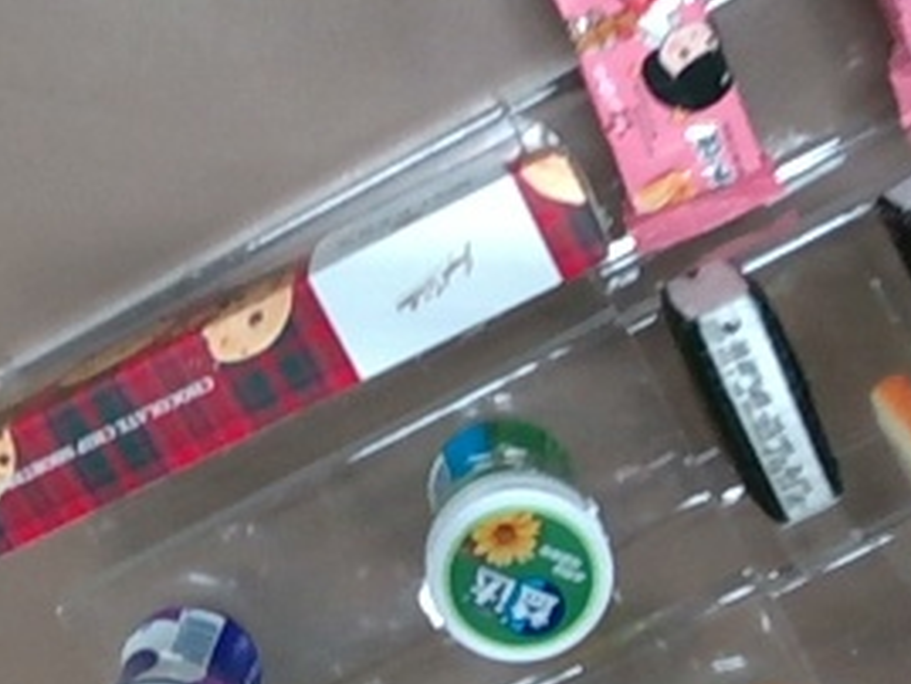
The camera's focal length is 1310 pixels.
(1) width check, the yogurt cups vs 4 in: is it wider
Answer yes or no.
Solution: No
